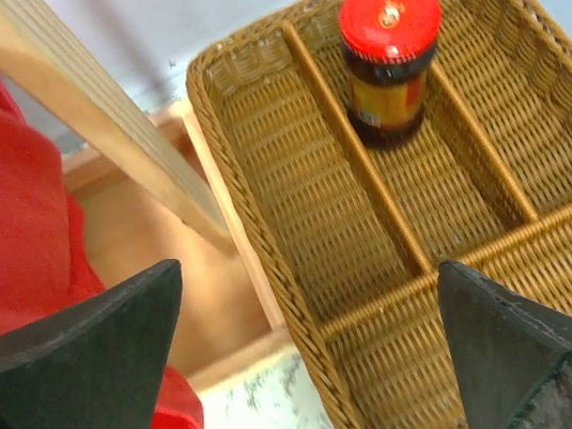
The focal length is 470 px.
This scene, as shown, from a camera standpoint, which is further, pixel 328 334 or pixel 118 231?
pixel 118 231

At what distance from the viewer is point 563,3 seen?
0.44m

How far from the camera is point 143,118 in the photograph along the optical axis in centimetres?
26.3

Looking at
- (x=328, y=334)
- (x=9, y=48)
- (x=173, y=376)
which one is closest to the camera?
(x=9, y=48)

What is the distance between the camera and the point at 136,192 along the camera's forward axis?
448 millimetres

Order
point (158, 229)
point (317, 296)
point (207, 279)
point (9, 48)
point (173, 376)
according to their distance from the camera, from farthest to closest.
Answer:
point (158, 229) > point (207, 279) > point (317, 296) > point (173, 376) > point (9, 48)

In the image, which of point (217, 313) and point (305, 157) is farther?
point (305, 157)

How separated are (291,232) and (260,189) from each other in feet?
0.16

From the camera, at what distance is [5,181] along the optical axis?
0.831 feet

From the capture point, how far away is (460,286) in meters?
0.13

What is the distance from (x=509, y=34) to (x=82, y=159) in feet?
1.30

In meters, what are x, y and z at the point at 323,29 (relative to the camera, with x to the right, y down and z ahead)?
(0.036, -0.176, 0.439)

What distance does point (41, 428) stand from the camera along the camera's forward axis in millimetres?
75

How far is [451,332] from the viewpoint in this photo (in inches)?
5.27

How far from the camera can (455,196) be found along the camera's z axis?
38.4 cm

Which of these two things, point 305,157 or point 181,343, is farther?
point 305,157

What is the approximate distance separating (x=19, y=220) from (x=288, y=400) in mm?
227

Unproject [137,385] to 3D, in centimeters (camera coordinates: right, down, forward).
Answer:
(-3.6, 4.2, 11.5)

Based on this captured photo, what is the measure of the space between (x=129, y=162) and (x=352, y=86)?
0.590 ft

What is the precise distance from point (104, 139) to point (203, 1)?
300mm

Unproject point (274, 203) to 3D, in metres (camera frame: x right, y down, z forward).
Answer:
(-0.010, -0.009, 0.412)

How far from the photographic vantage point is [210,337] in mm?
384

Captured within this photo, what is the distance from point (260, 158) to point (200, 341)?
0.17m
